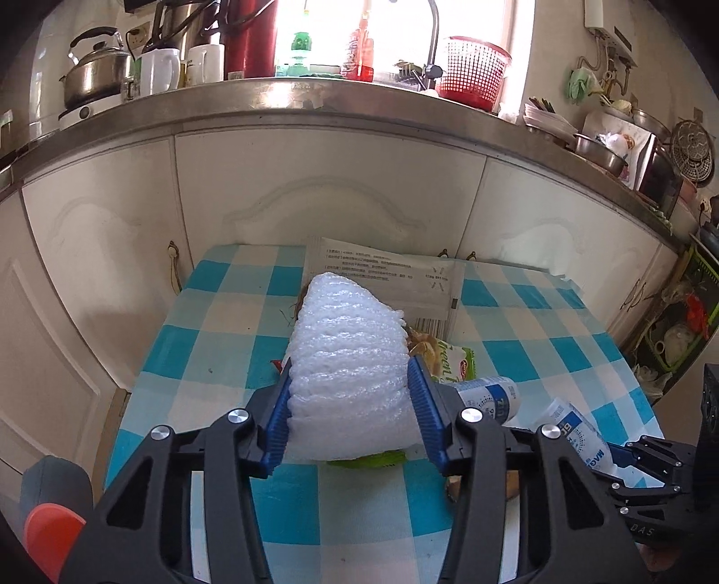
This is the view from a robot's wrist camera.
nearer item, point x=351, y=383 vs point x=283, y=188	Point x=351, y=383
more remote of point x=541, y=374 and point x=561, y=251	Point x=561, y=251
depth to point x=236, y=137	25.9 centimeters
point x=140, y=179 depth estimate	26.0 centimeters
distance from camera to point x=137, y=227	30.1 centimeters
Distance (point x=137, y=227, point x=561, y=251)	73.4 centimeters
